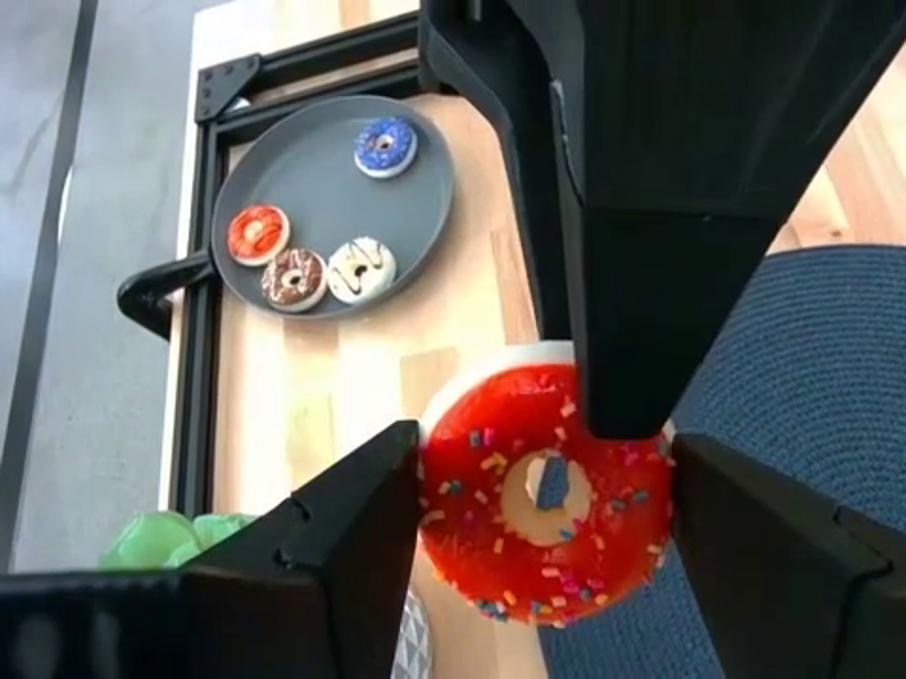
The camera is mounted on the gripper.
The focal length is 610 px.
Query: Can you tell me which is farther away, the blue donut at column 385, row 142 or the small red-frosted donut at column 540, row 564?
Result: blue donut
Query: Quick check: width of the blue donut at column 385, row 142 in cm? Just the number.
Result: 4.9
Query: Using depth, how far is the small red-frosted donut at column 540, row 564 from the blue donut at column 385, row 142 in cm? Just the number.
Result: 43.1
